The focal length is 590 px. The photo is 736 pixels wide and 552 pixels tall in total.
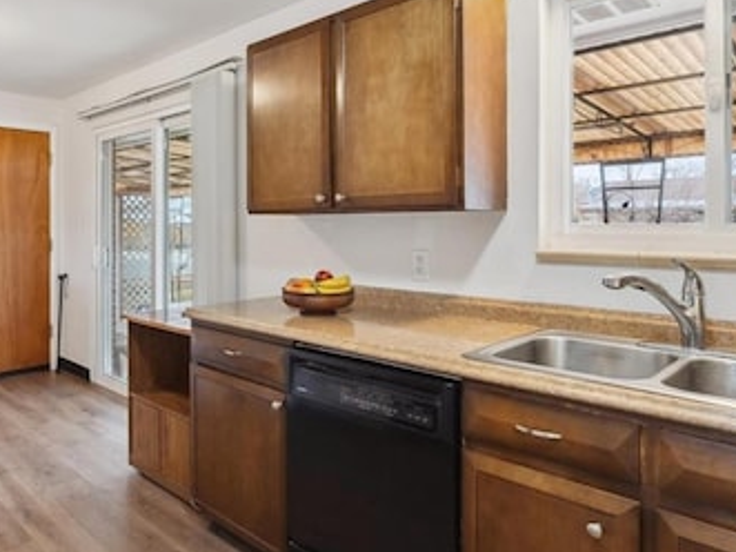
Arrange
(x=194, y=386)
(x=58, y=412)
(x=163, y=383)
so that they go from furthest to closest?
(x=58, y=412) → (x=163, y=383) → (x=194, y=386)

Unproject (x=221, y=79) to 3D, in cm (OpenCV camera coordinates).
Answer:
(-79, -105, 300)

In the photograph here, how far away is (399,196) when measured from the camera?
2097 millimetres

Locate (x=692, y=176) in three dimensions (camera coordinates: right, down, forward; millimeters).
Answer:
(973, -317, 2009)

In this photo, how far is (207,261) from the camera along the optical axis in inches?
125

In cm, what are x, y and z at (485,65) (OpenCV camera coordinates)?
(38, -72, 206)

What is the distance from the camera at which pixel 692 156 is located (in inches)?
78.9

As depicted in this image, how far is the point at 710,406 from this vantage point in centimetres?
134

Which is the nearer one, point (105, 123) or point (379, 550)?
point (379, 550)

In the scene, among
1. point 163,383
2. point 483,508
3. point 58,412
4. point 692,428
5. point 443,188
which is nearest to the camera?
point 692,428

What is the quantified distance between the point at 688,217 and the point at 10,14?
3.11 metres

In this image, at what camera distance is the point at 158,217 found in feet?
12.6

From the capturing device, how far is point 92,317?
4370 mm

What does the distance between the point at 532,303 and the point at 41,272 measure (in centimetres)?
406

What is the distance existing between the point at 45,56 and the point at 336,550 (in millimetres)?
3351

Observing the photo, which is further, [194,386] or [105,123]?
[105,123]

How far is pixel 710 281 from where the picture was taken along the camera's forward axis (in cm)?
192

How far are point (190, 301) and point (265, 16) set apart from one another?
6.02 ft

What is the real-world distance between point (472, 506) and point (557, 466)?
0.86 feet

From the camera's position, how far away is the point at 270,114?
8.06ft

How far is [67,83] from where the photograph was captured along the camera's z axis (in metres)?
4.12

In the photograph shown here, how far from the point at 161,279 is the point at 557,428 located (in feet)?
9.94

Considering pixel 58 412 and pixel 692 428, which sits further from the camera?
pixel 58 412
